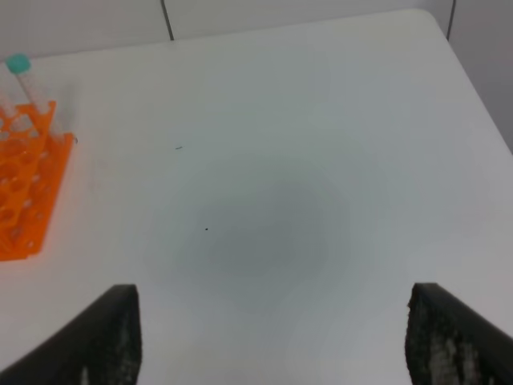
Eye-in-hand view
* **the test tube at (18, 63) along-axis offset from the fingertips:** 38.2 cm
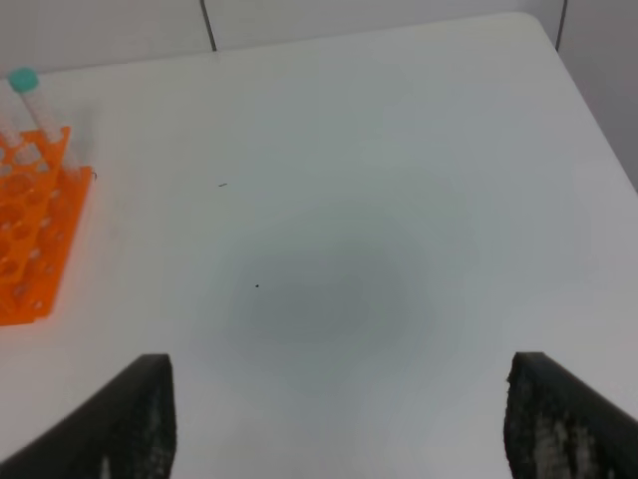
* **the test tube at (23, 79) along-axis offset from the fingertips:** 38.2 cm
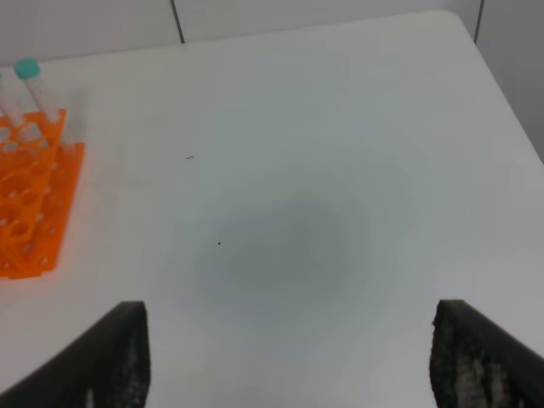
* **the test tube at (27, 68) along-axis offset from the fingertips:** 38.4 cm
